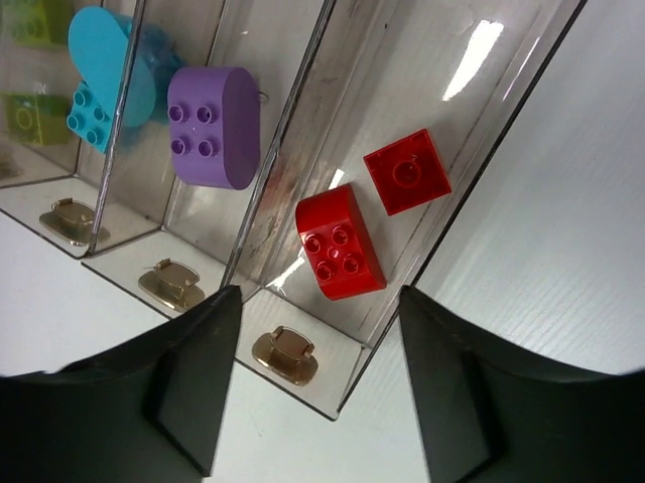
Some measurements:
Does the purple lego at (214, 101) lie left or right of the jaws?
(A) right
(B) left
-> (B)
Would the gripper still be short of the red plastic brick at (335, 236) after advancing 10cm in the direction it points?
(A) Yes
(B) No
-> (B)
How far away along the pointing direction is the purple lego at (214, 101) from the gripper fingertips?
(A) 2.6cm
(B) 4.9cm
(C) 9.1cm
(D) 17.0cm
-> (C)
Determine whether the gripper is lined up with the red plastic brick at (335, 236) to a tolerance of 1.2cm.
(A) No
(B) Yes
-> (A)
